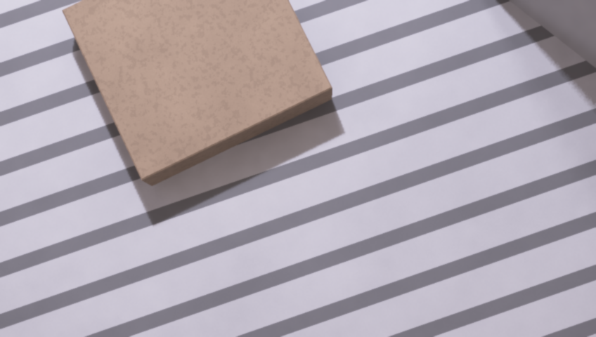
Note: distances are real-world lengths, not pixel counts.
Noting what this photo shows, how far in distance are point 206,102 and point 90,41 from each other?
3.09 inches

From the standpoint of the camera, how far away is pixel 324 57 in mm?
641

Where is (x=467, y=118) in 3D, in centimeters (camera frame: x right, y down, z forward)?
(10.4, -3.1, 63.5)

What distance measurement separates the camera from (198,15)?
0.608 m

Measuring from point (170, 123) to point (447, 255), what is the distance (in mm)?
185

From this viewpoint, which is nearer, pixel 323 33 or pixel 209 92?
pixel 209 92

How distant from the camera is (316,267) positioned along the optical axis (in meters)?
0.627

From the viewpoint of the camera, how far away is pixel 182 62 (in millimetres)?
605

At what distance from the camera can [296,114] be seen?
62.9cm

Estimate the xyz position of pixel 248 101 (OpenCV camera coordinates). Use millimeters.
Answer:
(-29, -39, 601)

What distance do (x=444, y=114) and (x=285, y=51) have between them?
0.108 m

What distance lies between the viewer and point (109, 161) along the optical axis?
0.637 meters

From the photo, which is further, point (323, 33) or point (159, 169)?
point (323, 33)

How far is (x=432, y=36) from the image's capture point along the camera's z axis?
2.103 ft

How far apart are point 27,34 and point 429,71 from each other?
0.253 m

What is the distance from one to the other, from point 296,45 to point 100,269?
0.181 m

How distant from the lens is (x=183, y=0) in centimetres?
60.9

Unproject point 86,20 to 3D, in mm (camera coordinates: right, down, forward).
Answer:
(-125, -87, 609)

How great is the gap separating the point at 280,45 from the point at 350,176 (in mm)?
92

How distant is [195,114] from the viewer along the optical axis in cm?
60.1
